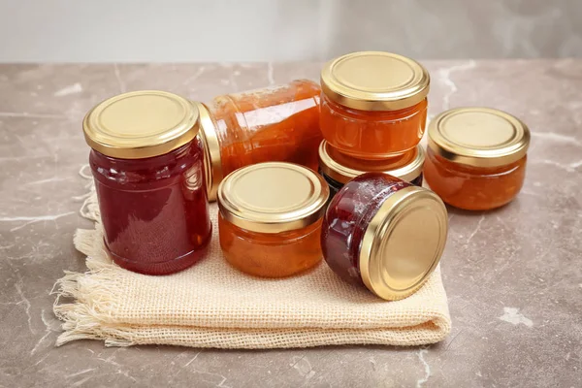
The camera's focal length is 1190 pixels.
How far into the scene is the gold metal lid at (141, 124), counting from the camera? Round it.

0.71m

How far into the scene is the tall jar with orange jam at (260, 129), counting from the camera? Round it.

0.80m

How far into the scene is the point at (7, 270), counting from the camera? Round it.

0.76m

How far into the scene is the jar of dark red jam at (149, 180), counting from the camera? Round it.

0.71m

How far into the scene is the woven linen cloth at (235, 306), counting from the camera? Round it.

0.71m

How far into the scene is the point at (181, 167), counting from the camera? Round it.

0.71m

